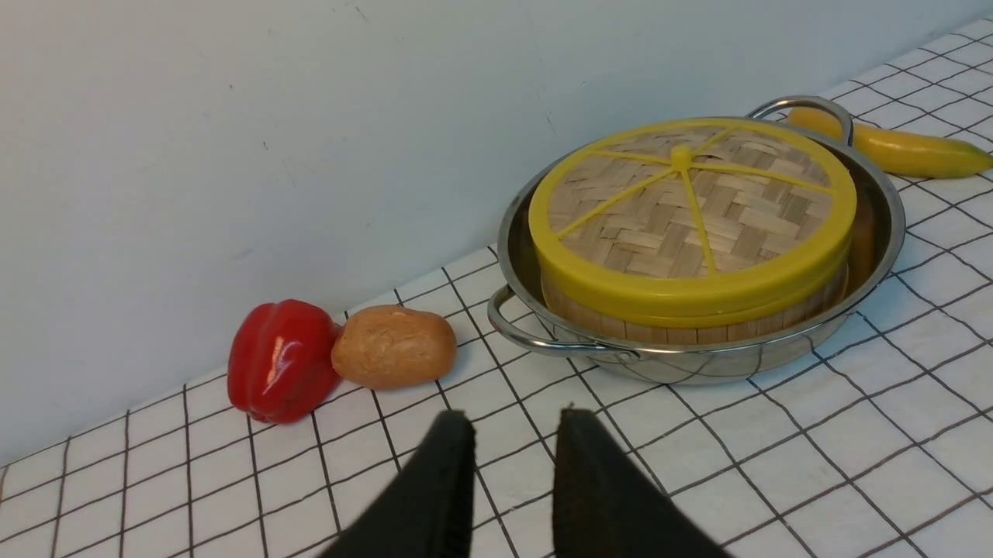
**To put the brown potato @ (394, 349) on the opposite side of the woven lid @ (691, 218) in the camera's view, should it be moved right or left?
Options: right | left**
right

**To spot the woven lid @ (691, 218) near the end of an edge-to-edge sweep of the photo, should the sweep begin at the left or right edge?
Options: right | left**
left

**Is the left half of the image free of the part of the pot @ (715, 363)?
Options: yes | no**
yes

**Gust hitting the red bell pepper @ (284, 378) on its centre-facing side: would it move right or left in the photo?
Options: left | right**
left

